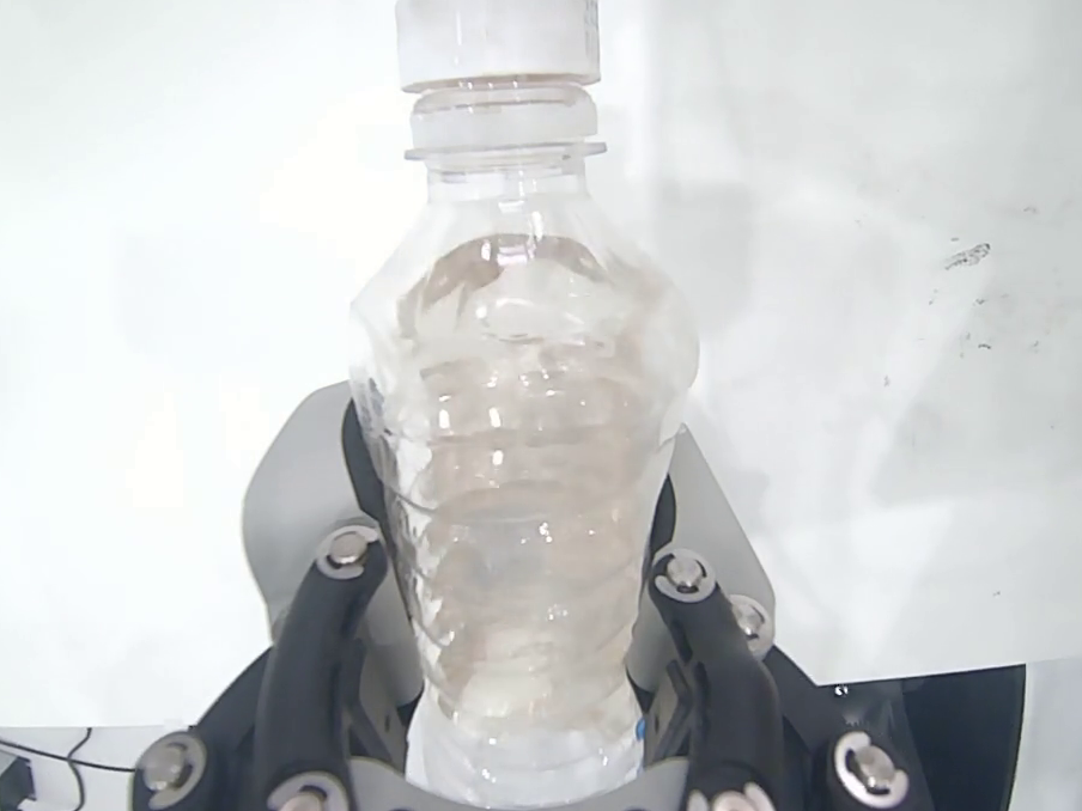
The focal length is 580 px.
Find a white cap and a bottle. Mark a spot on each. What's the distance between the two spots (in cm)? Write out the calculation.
White cap: at (502, 24), depth ~ 8.2 cm
Bottle: at (523, 371), depth ~ 9.3 cm
Gap in the image plane ~ 5.0 cm
Depth gap = 9.3 - 8.2 = 1.1 cm
Total distance = sqrt(gap in the image plane**2 + depth gap**2) = sqrt(5.0**2 + 1.1**2) = 5.1 cm
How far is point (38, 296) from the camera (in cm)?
16.4
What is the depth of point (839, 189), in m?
0.150
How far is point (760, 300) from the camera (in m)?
0.161
